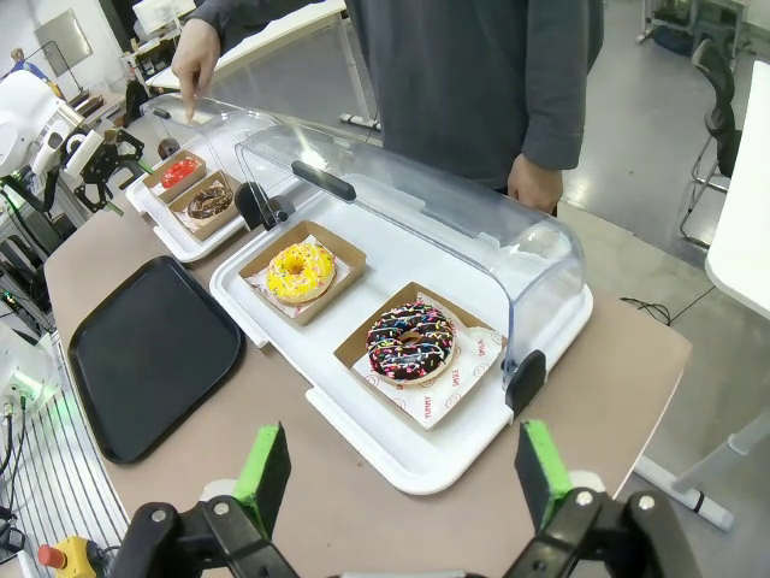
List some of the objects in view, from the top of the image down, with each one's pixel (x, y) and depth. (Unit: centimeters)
- white table: [304, 21], 160.0 cm
- black office chair: [720, 123], 110.9 cm
- clear plastic cover: [215, 128], 58.1 cm
- white tray: [218, 148], 59.3 cm
- red donut: [179, 170], 85.7 cm
- brown cardboard box: [153, 180], 90.3 cm
- chocolate sprinkle donut: [214, 199], 74.7 cm
- brown cardboard box: [212, 225], 70.6 cm
- brown cardboard box: [342, 249], 58.5 cm
- white table: [738, 258], 45.0 cm
- clear plastic cover: [535, 264], 32.3 cm
- yellow donut: [301, 272], 56.8 cm
- chocolate sprinkle donut: [409, 342], 45.5 cm
- black tray: [158, 346], 58.4 cm
- brown cardboard box: [353, 348], 48.0 cm
- white tray: [415, 460], 39.9 cm

